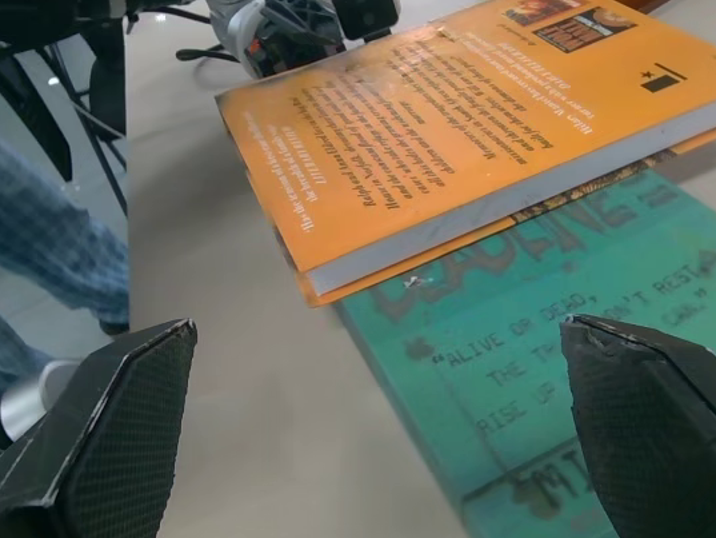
Prompt: please estimate depth for pixel (500, 199)
Response: Approximately 236mm

Prompt: please estimate depth for pixel (295, 139)
Response: Approximately 281mm

Prompt: please estimate depth for pixel (342, 317)
Response: Approximately 258mm

